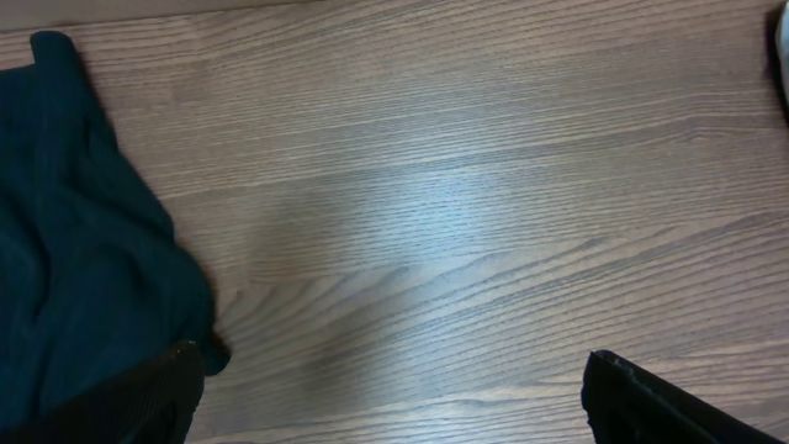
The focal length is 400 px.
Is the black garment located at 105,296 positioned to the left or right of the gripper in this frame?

Left.

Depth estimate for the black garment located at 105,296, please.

12.3 inches.

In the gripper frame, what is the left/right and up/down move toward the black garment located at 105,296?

9.0 inches left, 4.6 inches down.

